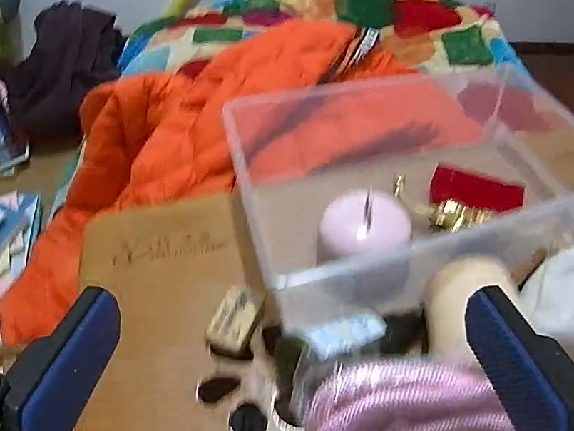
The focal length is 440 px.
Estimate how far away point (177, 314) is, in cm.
26.5
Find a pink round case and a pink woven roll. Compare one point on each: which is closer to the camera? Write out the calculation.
Pink round case: pixel (365, 225), depth ≈ 26.4 cm
Pink woven roll: pixel (393, 424), depth ≈ 16.7 cm
Depths: 16.7 < 26.4
Closer: pink woven roll
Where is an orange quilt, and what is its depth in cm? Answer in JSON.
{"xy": [179, 135], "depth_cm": 43.1}
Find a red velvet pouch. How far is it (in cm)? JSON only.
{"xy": [475, 186], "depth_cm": 33.2}
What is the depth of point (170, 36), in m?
0.909
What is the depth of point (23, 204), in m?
0.714
